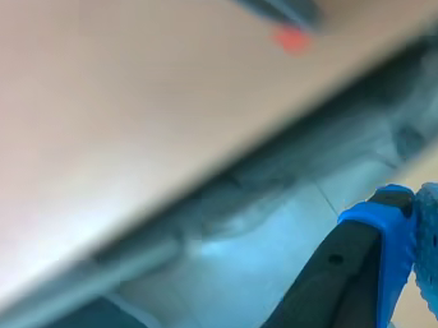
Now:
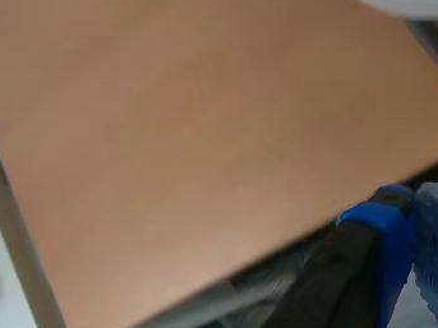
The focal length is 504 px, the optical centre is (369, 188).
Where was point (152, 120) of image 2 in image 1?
out of view
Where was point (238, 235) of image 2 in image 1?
[82, 218]
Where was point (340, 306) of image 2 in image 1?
on the gripper
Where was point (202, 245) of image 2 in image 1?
[43, 233]
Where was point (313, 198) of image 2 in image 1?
[159, 171]
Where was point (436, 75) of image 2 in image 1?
[272, 33]
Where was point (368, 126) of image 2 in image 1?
[208, 92]
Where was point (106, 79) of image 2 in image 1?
out of view
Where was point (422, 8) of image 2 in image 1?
out of view
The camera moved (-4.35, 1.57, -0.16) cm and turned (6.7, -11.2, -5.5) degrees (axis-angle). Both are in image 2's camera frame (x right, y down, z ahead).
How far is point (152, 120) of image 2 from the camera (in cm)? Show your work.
Same point in image 1: out of view, so can't triangulate
Estimated depth ≈ 50.8 cm
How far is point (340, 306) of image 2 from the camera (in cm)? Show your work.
Same point in image 1: it moves with the camera, so can't triangulate
Estimated depth ≈ 8.1 cm
